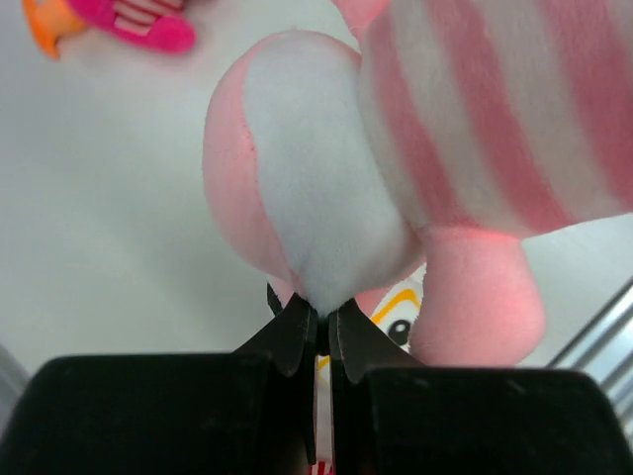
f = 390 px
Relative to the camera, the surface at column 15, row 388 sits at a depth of 43.0 cm.
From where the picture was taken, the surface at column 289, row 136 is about 11.0 cm away.
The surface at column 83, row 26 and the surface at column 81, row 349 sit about 34.2 cm from each other.
